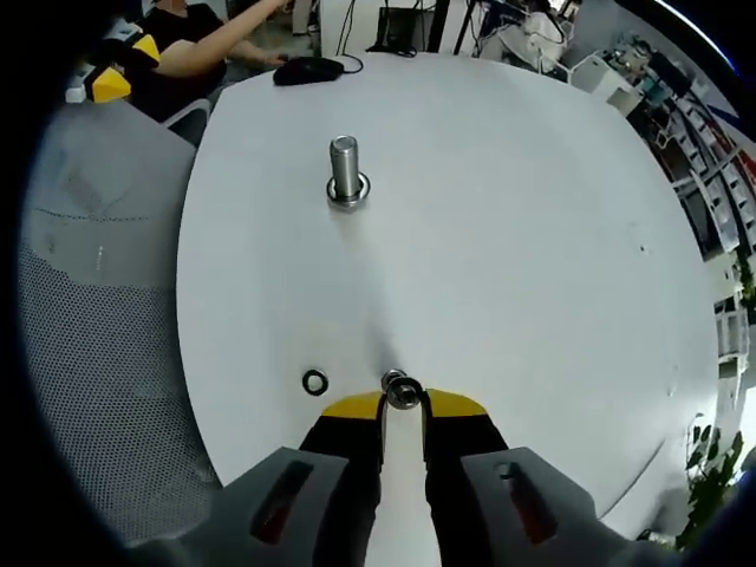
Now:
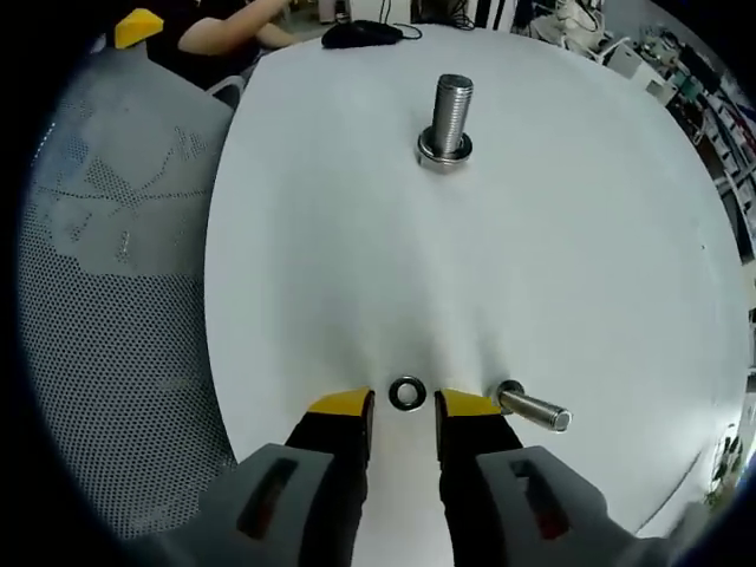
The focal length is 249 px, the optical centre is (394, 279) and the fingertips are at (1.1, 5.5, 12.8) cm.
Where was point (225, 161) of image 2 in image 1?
[189, 195]
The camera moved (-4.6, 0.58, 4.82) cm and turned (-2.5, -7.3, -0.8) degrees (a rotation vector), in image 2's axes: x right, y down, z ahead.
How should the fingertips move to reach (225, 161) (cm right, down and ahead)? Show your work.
Match in image 1: (189, 195)
Lens distortion: too large to triangulate
Depth by eye ≈ 17.4 cm
Right of the camera ≈ -16.0 cm
Down from the camera ≈ -11.1 cm
From the fingertips = (right, down, depth) − fingertips = (-16.0, -11.1, 17.4) − (1.1, 5.5, 12.8) = (-17.1, -16.6, 4.6) cm
Between the fingers? no
